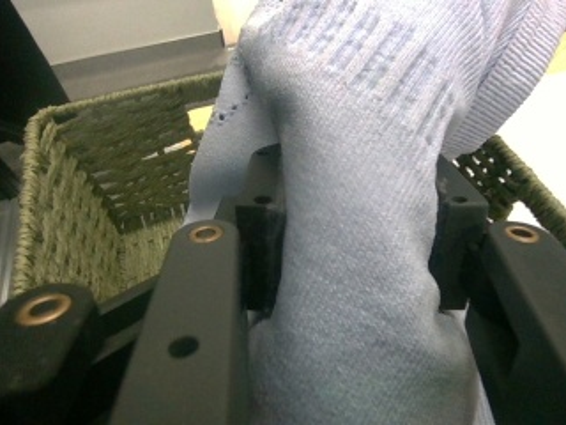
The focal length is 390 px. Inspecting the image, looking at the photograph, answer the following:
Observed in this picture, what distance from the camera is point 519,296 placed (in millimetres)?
59

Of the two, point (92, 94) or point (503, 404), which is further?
point (92, 94)

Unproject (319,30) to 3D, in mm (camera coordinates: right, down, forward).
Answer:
(8, -42, 87)

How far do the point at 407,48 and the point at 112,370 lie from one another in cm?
8.4

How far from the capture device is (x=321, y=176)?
0.076 m

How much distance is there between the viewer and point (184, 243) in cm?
7.2

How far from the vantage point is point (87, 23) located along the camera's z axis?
4.791 feet

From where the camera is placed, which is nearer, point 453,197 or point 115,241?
point 453,197

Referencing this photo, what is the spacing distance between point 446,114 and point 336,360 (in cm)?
5.8

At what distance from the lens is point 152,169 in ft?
1.006

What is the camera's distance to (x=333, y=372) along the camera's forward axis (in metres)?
0.068

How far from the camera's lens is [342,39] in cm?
8.4

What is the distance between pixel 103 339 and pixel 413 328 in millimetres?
54

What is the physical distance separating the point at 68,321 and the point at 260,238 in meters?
0.035

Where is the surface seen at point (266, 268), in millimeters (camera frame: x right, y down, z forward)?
(-3, 11, 79)

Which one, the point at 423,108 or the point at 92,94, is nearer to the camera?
the point at 423,108

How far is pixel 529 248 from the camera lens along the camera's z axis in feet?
0.221
